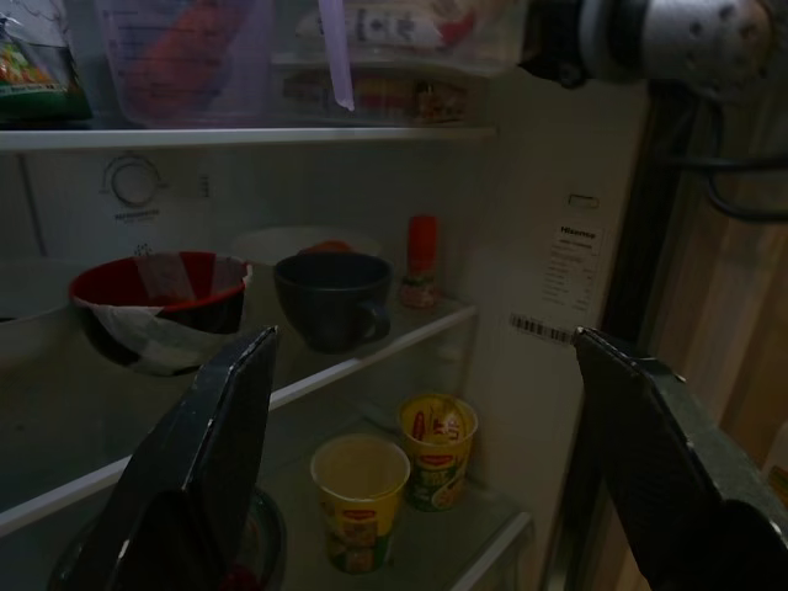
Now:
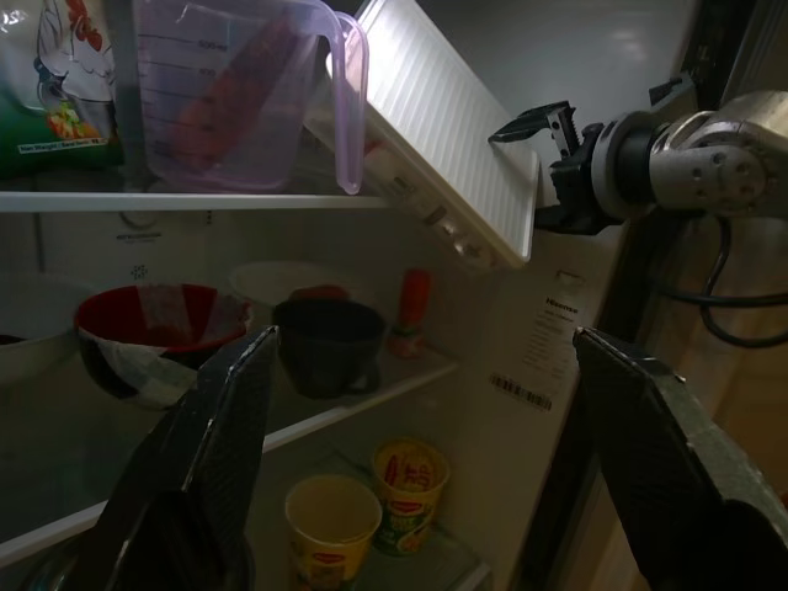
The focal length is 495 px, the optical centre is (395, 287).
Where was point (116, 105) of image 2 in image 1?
[73, 54]
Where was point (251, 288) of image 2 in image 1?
[255, 254]
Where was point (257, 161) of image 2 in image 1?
[230, 99]
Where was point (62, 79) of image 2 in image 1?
[4, 21]
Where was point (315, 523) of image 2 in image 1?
[344, 483]
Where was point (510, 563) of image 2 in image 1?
[550, 508]
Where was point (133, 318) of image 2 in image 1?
[133, 289]
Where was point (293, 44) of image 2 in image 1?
out of view
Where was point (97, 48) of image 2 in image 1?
out of view
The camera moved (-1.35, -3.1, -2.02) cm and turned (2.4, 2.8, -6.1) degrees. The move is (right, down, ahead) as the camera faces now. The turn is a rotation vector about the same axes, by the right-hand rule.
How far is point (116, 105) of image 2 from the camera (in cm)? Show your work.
Same point in image 1: (73, 54)
Lens distortion: small
Corrected for the turn = (73, 54) rotated by (-2.4, -2.8, 6.1) degrees = (71, 38)
Shift in y = 38 - 105 = -67 px
Pixels from centre = 38 - 287 = -249 px
Depth = (focal length * move down - pixels from centre * move ahead) / shift = (495 * (-3.1) - (-249) * (-2.02)) / (-67) = (-1534.5 - 502.98) / (-67) = -2037.48 / (-67) = 30.4 cm
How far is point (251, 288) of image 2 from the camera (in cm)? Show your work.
Same point in image 1: (255, 254)
Lens distortion: small
Corrected for the turn = (255, 254) rotated by (-2.4, -2.8, 6.1) degrees = (232, 258)
Shift in y = 258 - 288 = -30 px
Pixels from centre = 258 - 287 = -29 px
Depth = (focal length * move down - pixels from centre * move ahead) / shift = (495 * (-3.1) - (-29) * (-2.02)) / (-30) = (-1534.5 - 58.58) / (-30) = -1593.08 / (-30) = 53.1 cm
